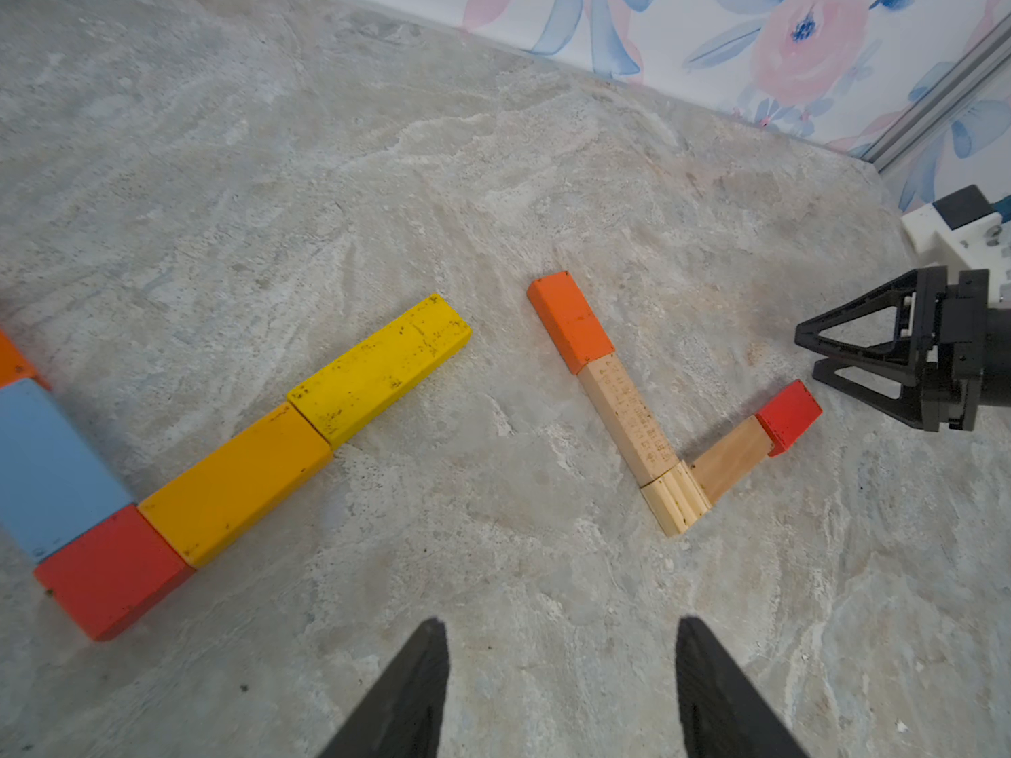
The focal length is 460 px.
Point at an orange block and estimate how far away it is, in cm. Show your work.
Position in the image: (558, 300)
Endpoints: (545, 277), (592, 360)
Size in pixels = √((592 − 545)² + (360 − 277)²) = 95 px
Physical size ≈ 5.8 cm
Depth = focal length × physical size / size in pixels = 460 × 5.8 / 95 = 28.1 cm
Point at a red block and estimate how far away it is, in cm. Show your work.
Position in the image: (115, 571)
Endpoints: (83, 534), (146, 611)
Size in pixels = √((146 − 83)² + (611 − 534)²) = 99 px
Physical size ≈ 3.3 cm
Depth = focal length × physical size / size in pixels = 460 × 3.3 / 99 = 15.3 cm
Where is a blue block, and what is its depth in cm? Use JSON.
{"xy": [60, 481], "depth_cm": 16.0}
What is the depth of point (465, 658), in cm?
19.9
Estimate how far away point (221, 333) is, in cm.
21.5
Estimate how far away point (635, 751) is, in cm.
21.1
